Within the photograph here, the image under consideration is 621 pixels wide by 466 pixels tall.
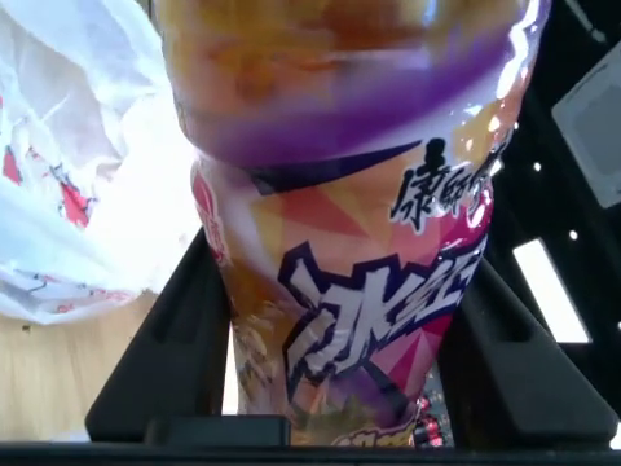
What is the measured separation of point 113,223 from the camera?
35.6cm

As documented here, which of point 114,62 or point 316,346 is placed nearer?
point 316,346

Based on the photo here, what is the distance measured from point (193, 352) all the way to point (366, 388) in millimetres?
37

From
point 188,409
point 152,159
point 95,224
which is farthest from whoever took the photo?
point 152,159

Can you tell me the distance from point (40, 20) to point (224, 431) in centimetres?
38.3

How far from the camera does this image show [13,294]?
0.20 metres

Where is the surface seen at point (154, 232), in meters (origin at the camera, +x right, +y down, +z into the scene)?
(-0.138, 0.000, 0.367)

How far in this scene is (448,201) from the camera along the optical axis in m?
0.07

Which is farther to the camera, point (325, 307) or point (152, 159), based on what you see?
point (152, 159)

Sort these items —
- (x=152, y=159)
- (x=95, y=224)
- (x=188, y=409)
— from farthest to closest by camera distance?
(x=152, y=159) > (x=95, y=224) > (x=188, y=409)

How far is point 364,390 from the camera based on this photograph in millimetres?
89

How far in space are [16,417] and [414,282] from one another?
0.703ft

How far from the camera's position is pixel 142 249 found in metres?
0.34

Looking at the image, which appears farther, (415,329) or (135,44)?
(135,44)

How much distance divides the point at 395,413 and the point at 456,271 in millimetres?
39

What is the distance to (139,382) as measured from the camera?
0.07m

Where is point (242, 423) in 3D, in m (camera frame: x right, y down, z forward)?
(-0.010, 0.029, 0.063)

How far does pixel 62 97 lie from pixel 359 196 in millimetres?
398

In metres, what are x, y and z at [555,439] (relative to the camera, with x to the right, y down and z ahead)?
(0.037, 0.031, 0.066)

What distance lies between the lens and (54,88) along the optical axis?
36.3 centimetres

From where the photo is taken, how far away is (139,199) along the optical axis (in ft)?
1.27

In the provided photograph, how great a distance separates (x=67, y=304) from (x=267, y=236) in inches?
8.30

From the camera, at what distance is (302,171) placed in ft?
0.21
